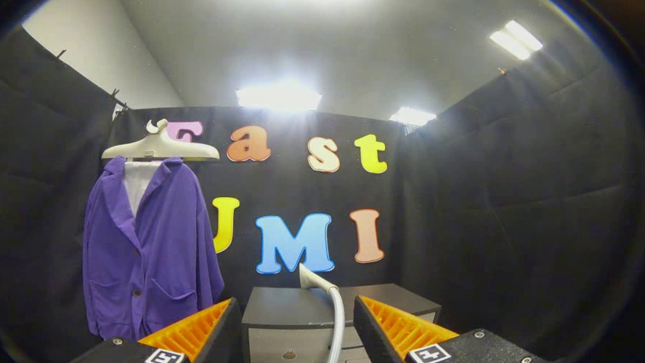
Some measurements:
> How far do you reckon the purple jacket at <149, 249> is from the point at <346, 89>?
123.1 in
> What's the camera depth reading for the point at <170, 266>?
16.6 in
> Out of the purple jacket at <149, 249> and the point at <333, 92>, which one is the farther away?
the point at <333, 92>
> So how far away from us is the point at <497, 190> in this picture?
28.5 in
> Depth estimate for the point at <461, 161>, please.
36.8 in
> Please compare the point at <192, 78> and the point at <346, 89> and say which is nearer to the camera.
the point at <192, 78>
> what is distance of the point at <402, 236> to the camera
44.2 in
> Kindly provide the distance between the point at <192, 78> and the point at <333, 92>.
73.9 in
